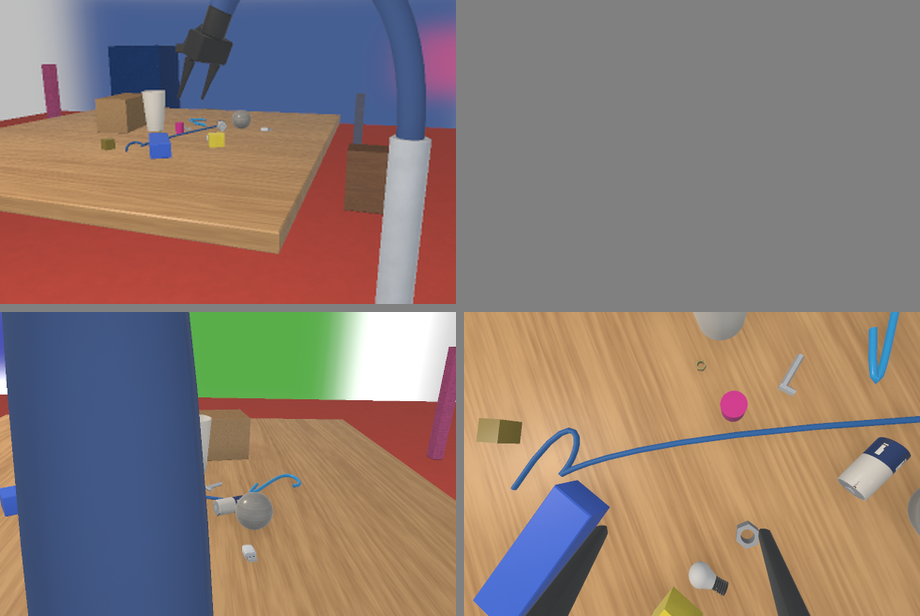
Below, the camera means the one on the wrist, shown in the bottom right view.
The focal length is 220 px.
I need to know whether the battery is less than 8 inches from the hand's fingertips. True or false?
True.
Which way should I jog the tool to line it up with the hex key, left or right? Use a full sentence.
The hex key lies to the gripper's right.
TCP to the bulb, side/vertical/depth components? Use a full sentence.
The displacement from the fingertips to the bulb in the end-effector frame is 0.5 inches right, 3.9 inches down and 2.0 inches forward.
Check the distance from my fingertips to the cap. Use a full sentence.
The Euclidean distance from the gripper fingertips to the cap is 4.3 inches.
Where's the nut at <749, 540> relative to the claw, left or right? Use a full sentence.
Compared with the jaws, the nut at <749, 540> is off to the right.
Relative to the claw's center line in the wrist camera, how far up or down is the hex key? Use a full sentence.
On the wrist cam picture, the hex key is away from where the fingers aim, vertically, by 2.6 inches up.
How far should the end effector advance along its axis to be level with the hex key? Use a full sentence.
Measured along the approach axis, the fingertips are short of the hex key by 4.9 inches.
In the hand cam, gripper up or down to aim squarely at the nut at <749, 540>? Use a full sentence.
In the gripper's camera frame, the direction toward the nut at <749, 540> is down.
